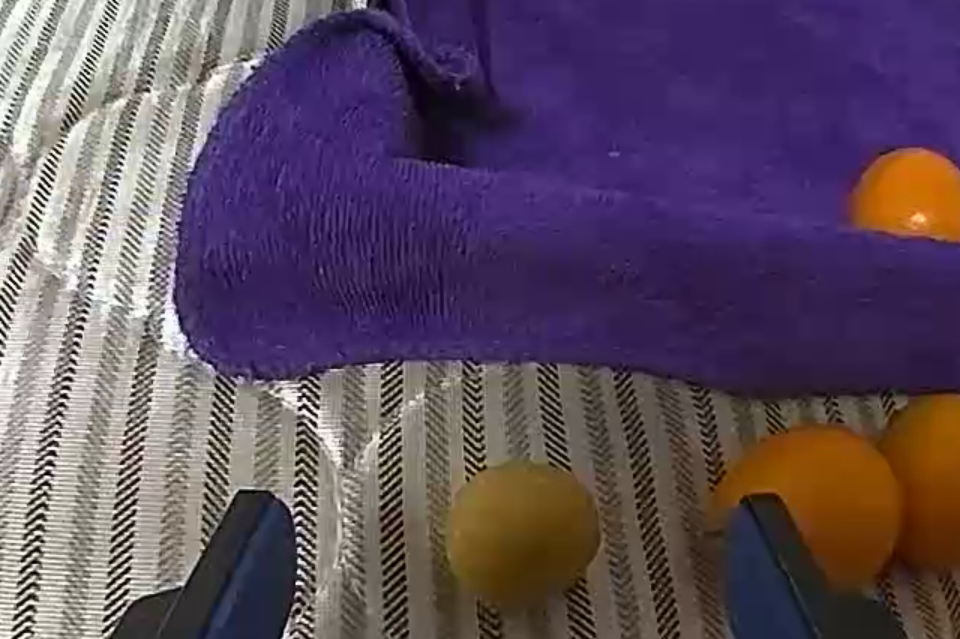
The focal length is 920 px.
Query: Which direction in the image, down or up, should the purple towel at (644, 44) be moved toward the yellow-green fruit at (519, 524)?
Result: down
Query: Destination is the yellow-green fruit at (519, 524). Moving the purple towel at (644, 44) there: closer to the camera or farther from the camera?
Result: closer
